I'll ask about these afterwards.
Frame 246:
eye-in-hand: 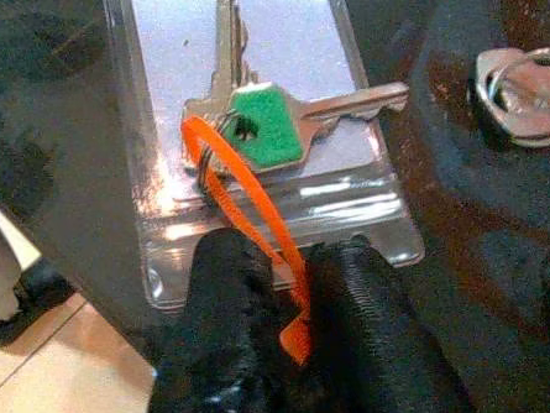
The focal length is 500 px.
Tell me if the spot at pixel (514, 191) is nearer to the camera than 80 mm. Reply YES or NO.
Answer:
NO
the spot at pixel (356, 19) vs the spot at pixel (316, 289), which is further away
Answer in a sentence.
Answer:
The spot at pixel (356, 19) is further away.
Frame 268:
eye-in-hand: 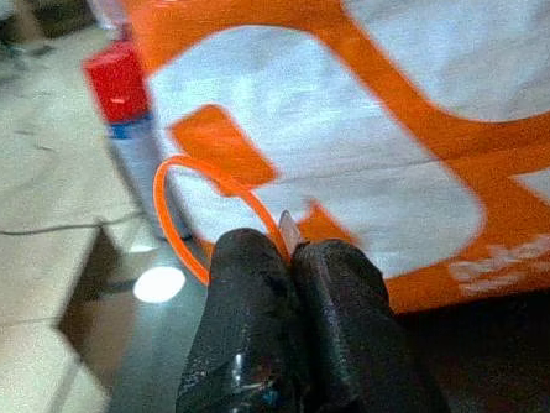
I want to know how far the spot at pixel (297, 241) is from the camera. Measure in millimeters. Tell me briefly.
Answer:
Somewhere near 104 mm.
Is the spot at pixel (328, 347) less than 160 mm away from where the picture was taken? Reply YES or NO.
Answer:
YES
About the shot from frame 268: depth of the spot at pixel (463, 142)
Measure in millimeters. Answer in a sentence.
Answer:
I'd estimate 244 mm.
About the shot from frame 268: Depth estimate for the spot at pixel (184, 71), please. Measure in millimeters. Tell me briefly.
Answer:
Around 271 mm.
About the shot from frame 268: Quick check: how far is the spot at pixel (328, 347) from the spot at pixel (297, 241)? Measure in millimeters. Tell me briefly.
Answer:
Close to 41 mm.
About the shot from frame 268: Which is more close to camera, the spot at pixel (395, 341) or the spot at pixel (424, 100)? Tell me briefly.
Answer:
The spot at pixel (395, 341), I think.
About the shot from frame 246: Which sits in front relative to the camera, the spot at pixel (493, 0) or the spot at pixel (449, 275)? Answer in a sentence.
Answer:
Pretty sure it's the spot at pixel (449, 275).
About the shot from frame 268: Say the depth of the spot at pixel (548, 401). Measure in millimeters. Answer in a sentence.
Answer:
It's roughly 287 mm from the lens.
